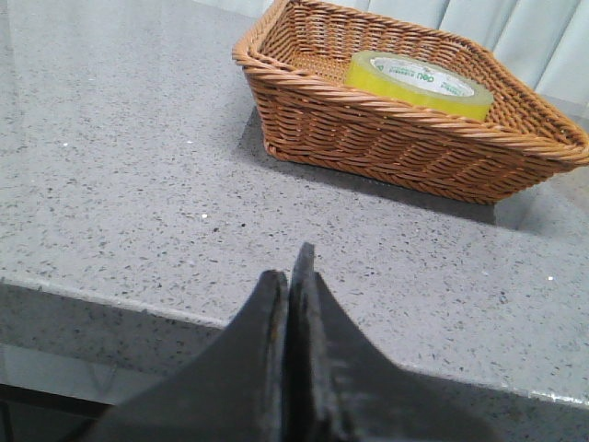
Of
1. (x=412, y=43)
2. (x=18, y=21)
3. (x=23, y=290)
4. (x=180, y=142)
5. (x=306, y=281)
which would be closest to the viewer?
(x=306, y=281)

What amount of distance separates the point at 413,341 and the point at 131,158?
0.613 feet

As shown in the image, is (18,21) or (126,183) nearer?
(126,183)

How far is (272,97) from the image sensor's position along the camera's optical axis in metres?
0.27

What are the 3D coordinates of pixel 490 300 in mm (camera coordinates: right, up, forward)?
(101, -51, 234)

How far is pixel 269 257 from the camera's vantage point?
22.1 cm

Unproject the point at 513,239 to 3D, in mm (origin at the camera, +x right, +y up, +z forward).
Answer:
(141, -25, 294)

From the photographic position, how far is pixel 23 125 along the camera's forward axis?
0.27 metres

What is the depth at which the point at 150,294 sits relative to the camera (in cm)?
18.5

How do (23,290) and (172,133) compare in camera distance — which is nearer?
(23,290)

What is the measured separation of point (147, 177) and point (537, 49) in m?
0.70

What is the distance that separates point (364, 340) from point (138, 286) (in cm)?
13.3

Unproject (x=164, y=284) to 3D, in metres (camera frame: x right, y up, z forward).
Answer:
(-0.055, -0.036, 0.191)

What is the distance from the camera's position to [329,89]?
25.6cm

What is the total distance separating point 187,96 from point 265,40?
0.08m

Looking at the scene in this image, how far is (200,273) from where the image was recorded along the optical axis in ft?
0.66

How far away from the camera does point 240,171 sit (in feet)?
0.94

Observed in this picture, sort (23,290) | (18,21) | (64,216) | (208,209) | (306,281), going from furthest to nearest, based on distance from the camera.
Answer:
1. (18,21)
2. (208,209)
3. (64,216)
4. (23,290)
5. (306,281)

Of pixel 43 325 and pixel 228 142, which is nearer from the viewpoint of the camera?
pixel 43 325

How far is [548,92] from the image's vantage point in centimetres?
75.0

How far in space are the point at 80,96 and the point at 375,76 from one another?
0.691 ft

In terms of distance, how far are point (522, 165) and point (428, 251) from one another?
8.2 cm

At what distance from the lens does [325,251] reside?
0.24 metres
